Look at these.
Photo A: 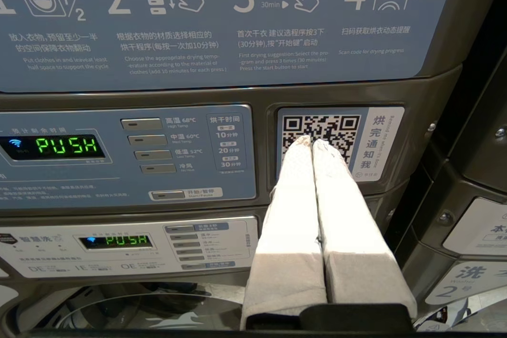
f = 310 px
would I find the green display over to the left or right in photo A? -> left
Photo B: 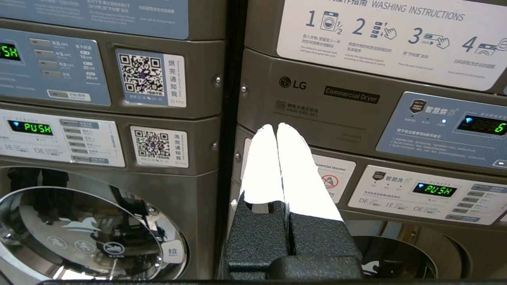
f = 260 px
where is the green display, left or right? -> left
